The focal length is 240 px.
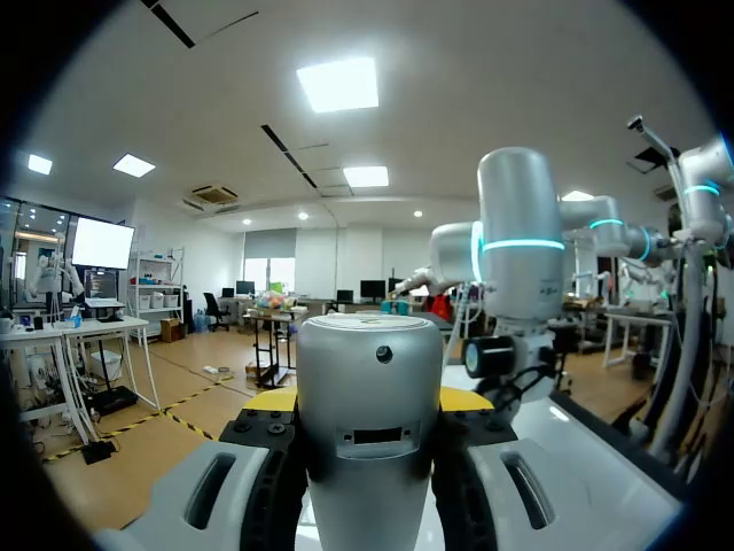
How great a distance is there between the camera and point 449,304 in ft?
14.447

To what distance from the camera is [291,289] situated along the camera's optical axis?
502.0cm

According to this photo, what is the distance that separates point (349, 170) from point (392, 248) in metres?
2.189

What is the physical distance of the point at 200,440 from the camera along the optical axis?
1.047 m

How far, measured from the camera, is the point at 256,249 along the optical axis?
16.751 feet

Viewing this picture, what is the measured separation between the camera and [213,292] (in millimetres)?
4669

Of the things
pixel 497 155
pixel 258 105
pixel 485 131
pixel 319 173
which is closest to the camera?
pixel 497 155

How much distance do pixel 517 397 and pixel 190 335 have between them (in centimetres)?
507.4

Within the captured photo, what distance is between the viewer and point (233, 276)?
5231 millimetres

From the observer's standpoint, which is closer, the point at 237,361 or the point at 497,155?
the point at 497,155

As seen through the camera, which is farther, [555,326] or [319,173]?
[319,173]

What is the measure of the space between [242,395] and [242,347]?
6.238 feet

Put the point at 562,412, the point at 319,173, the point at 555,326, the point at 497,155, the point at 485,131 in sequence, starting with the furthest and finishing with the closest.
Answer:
1. the point at 319,173
2. the point at 485,131
3. the point at 555,326
4. the point at 562,412
5. the point at 497,155

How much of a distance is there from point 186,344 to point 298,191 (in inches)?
126.57

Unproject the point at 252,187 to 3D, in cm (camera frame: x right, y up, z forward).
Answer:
(-194.1, 156.4, 337.5)

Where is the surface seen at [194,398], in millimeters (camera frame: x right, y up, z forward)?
(-1602, -1031, 1563)

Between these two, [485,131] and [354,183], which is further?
[354,183]

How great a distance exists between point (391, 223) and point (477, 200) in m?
1.905

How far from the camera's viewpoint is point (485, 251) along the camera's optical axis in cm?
24.4

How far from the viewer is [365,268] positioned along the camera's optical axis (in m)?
4.954

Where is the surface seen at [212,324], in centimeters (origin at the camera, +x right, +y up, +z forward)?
(-357.2, -89.6, 453.1)

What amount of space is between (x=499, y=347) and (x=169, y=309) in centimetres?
494.5

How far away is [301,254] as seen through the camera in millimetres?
5039
